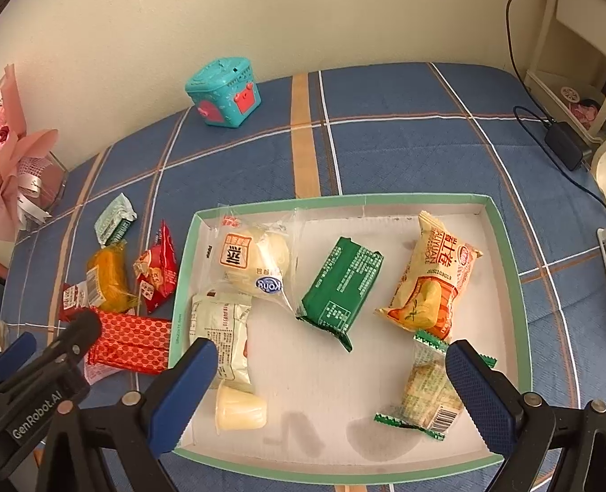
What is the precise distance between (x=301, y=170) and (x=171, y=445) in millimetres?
276

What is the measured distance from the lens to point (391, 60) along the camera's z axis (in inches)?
15.43

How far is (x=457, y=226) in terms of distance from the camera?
0.23 m

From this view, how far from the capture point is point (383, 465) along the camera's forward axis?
6.17 inches

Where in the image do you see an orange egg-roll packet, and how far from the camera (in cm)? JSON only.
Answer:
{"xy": [431, 280], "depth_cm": 17.9}

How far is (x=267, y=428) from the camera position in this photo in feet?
0.62

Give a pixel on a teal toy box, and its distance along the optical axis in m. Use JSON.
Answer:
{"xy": [224, 93], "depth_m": 0.307}

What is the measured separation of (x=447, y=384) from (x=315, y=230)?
0.17m

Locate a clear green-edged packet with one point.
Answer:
(427, 391)

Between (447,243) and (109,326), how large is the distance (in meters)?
0.32

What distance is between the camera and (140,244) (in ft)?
0.99

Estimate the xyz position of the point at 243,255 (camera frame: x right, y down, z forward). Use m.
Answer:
(-0.044, 0.007, 0.202)

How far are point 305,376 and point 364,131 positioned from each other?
27.1cm

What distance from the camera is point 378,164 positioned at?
0.917ft

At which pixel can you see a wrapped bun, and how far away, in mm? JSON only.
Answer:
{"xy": [253, 257], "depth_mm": 201}

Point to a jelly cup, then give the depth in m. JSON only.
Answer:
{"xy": [239, 407], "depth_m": 0.173}

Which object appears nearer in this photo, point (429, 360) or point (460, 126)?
point (429, 360)

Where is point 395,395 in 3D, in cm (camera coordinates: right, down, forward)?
(7.0, 11.6, 18.2)

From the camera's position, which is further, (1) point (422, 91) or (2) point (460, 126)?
(1) point (422, 91)

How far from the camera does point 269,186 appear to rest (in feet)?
0.96

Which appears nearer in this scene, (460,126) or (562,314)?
(562,314)

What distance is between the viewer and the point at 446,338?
16.9cm

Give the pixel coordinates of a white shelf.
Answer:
(593,35)
